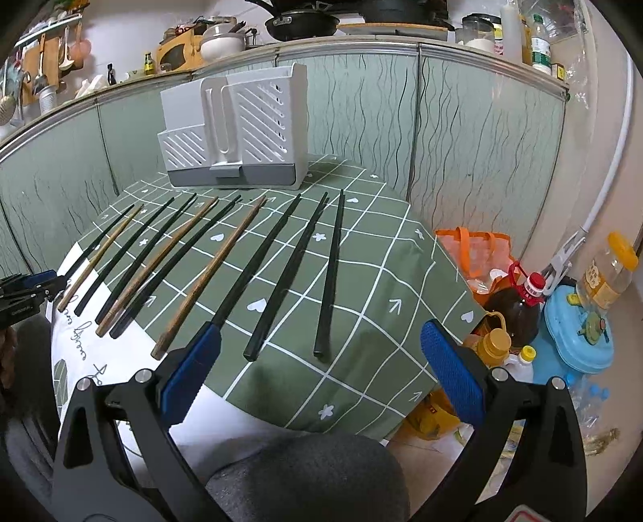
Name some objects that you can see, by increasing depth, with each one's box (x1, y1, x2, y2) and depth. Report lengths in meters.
black chopstick: [313, 190, 345, 360]; 0.155 m
black chopstick: [110, 196, 241, 339]; 0.176 m
black chopstick: [211, 195, 301, 329]; 0.177 m
brown wooden chopstick: [96, 197, 219, 337]; 0.195 m
black chopstick: [95, 194, 197, 324]; 0.200 m
dark bottle: [483, 263, 545, 349]; 0.367 m
orange bag: [435, 227, 515, 306]; 0.555 m

